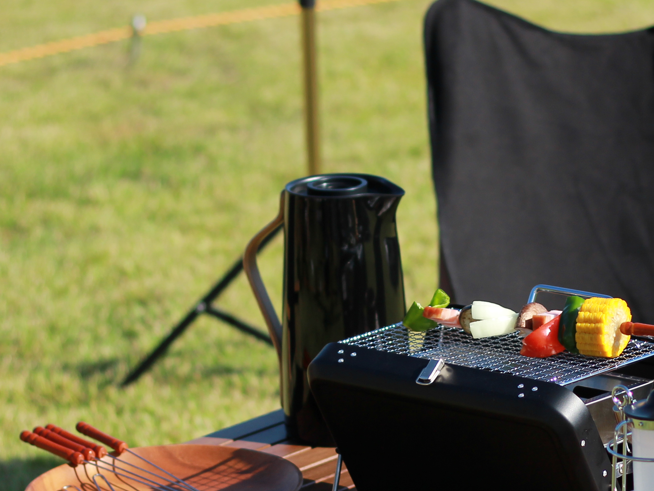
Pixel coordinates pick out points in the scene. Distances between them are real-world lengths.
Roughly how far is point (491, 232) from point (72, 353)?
1.88 meters

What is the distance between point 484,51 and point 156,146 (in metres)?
3.93

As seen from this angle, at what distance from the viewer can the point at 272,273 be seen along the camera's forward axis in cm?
533

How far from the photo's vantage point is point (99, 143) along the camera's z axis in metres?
7.31

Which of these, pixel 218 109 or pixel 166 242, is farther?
pixel 218 109

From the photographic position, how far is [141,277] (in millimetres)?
5426

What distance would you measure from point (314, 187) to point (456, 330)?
0.43 metres

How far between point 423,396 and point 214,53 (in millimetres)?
7410

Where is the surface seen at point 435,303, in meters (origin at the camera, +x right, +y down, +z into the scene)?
(0.15, 0.08, 2.06)

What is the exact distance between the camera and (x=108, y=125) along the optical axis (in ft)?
25.1

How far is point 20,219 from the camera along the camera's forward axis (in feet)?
20.3

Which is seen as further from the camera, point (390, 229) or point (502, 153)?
point (502, 153)

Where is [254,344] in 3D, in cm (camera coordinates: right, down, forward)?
(-22, 31, 475)

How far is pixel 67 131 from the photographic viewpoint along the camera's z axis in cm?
756

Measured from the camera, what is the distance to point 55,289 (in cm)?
536

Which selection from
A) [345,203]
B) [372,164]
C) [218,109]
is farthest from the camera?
[218,109]

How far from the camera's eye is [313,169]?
4232mm

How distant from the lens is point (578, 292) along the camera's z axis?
6.97 feet

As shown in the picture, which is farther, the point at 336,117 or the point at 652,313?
the point at 336,117

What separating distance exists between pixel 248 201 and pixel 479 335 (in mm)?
4324

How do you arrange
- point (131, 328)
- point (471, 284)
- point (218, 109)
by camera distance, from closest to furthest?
1. point (471, 284)
2. point (131, 328)
3. point (218, 109)

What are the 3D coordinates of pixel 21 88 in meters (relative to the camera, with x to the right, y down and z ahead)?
(-1.64, -0.84, 8.50)

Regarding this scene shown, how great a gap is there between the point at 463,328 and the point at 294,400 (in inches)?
18.1
